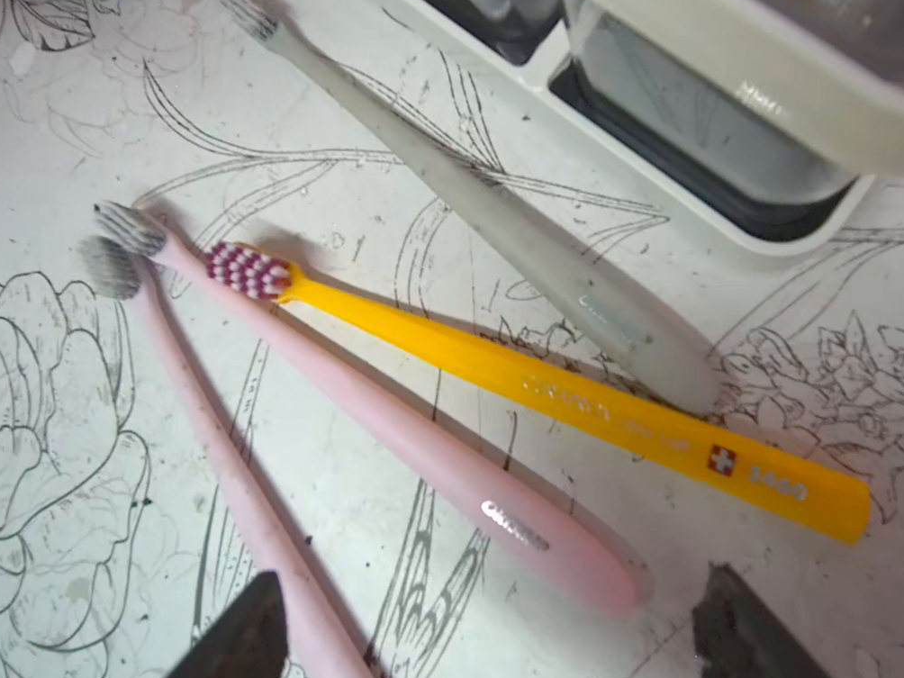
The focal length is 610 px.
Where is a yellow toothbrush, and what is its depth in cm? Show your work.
Position in the image: (749, 469)
Opposite edges: (207, 264), (867, 516)
Apparent size = sqrt((867 - 207)**2 + (516 - 264)**2) = 706 px
True size ~ 17.4 cm
Depth = focal length * true size / apparent size = 610 * 17.4 / 706 = 15.0 cm
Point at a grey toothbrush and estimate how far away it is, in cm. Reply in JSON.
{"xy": [628, 330], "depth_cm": 15.1}
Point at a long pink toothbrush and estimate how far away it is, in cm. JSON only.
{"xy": [538, 533], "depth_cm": 15.1}
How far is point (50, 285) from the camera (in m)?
0.20
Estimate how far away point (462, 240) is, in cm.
17.4
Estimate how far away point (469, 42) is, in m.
0.16
